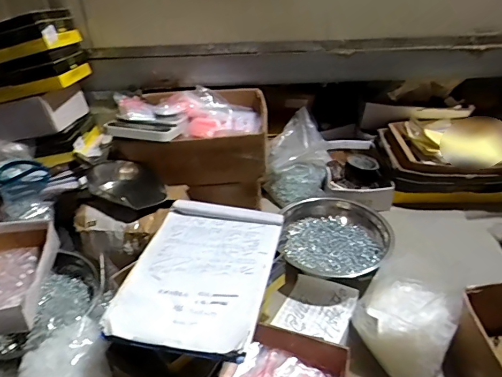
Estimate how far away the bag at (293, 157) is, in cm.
112.5
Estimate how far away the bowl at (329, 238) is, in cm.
91.2
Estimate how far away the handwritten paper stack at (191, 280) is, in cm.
69.3
